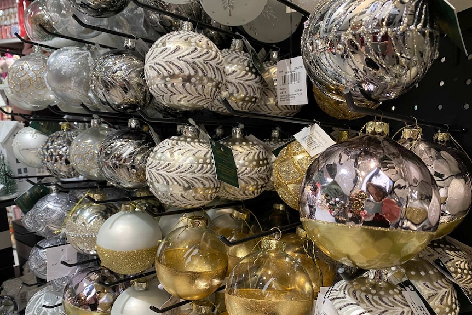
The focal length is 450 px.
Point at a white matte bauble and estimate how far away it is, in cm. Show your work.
Position in the image: (184, 70)
Edge pixels: (172, 32), (196, 109)
Span in pixels = √((196 − 172)² + (109 − 32)²) = 81 px
Actual span ≈ 8.1 cm
Distance = focal length × actual span / span in pixels = 450 × 8.1 / 81 = 45.0 cm
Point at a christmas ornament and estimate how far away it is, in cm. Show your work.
Position in the image: (369, 201)
Edge pixels: (310, 166), (431, 236)
Span in pixels = √((431 − 310)² + (236 − 166)²) = 140 px
Actual span ≈ 9.9 cm
Distance = focal length × actual span / span in pixels = 450 × 9.9 / 140 = 31.8 cm
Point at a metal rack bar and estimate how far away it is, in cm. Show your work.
Position in the image: (394, 115)
Edge pixels: (346, 102), (466, 131)
Span in pixels = √((466 − 346)² + (131 − 102)²) = 123 px
Actual span ≈ 10.0 cm
Distance = focal length × actual span / span in pixels = 450 × 10.0 / 123 = 36.6 cm
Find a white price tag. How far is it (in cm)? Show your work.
Position in the image: (292, 82)
Edge pixels: (291, 58), (293, 104)
Span in pixels = √((293 − 291)² + (104 − 58)²) = 46 px
Actual span ≈ 5.1 cm
Distance = focal length × actual span / span in pixels = 450 × 5.1 / 46 = 49.9 cm
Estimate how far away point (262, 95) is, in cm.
54.7
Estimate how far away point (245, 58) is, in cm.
53.0
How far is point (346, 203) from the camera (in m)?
0.319
